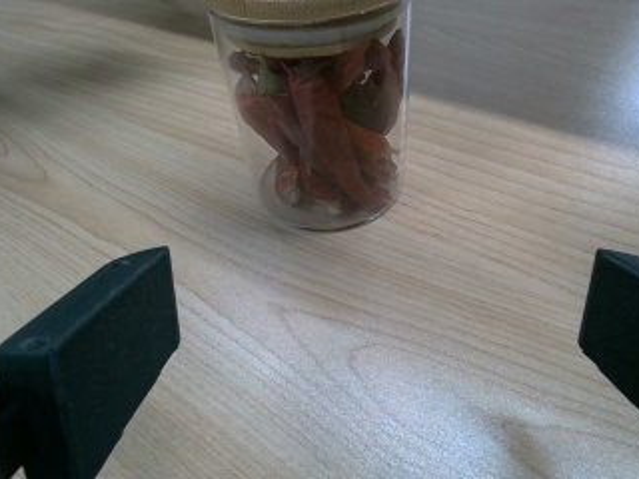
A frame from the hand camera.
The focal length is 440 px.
the chili jar at (320, 110) camera range ... 6 in
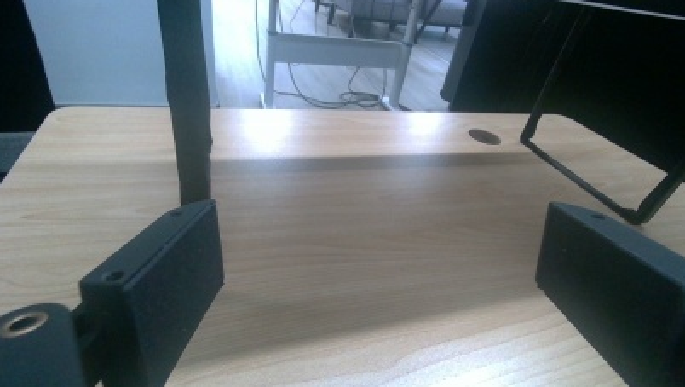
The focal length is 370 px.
the black shelf leg at (188, 99) camera range ... 6 in
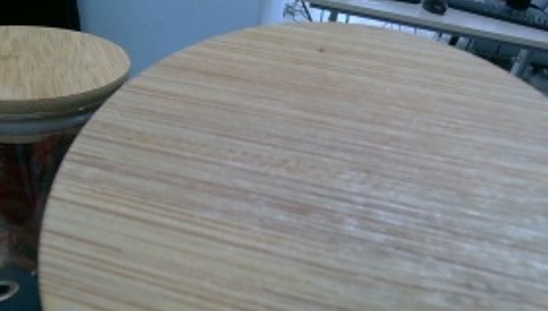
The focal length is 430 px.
the spot at pixel (401, 10) camera range ... 51 in
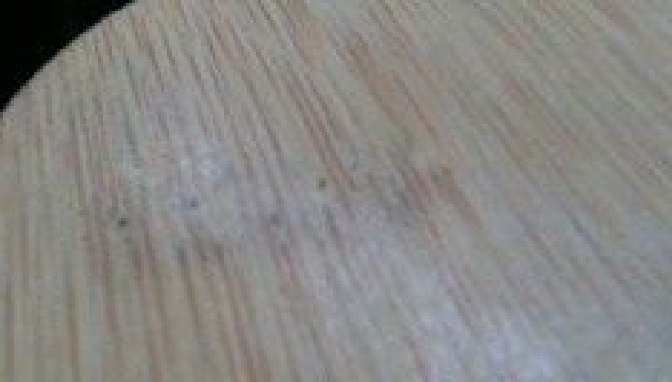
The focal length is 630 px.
the round bamboo lid at (458, 265) camera range ... 2 in
